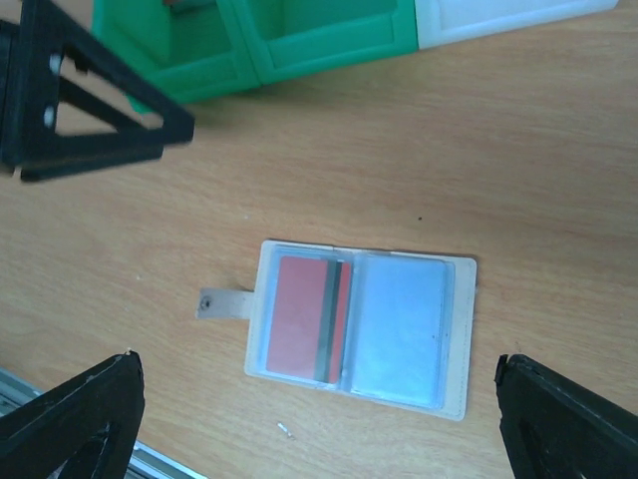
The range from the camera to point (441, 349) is 0.26 metres.
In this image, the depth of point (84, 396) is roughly 0.07 metres.
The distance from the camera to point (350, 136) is 0.31 metres.
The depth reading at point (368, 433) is 0.27 metres.
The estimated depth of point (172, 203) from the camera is 0.35 metres.
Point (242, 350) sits 0.31 metres from the camera.
